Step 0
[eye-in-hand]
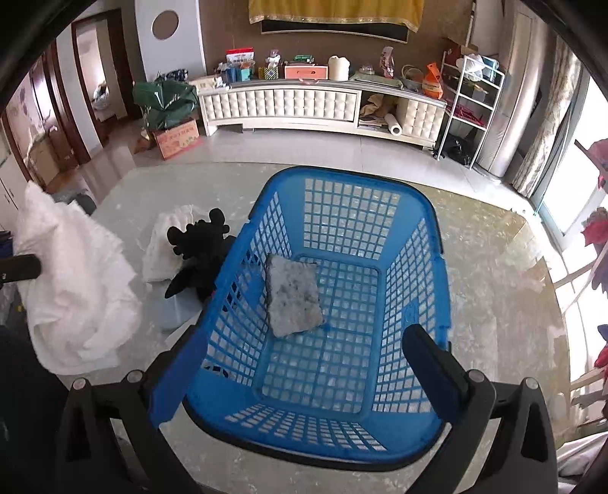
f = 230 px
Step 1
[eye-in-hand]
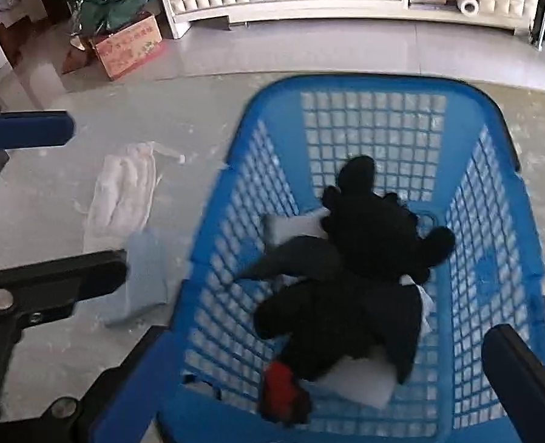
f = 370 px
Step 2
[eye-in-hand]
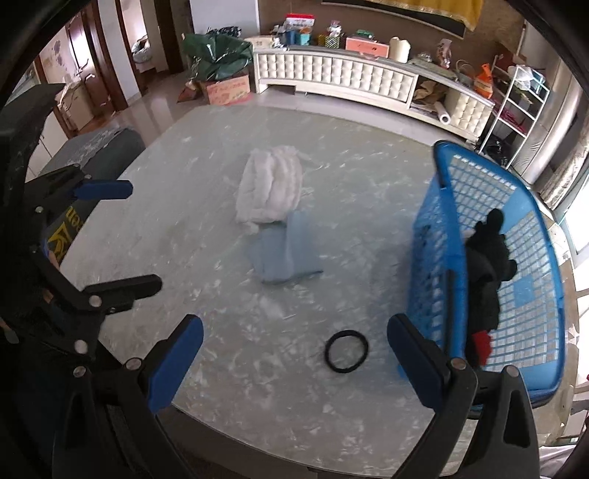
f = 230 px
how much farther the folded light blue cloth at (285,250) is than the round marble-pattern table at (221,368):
2.4 inches
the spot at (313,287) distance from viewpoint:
9.8 inches
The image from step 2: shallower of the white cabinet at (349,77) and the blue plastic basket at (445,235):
the blue plastic basket
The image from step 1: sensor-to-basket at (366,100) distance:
10.9 inches
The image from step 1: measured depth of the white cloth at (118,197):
15.8 inches
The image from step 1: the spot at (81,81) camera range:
66.7 inches
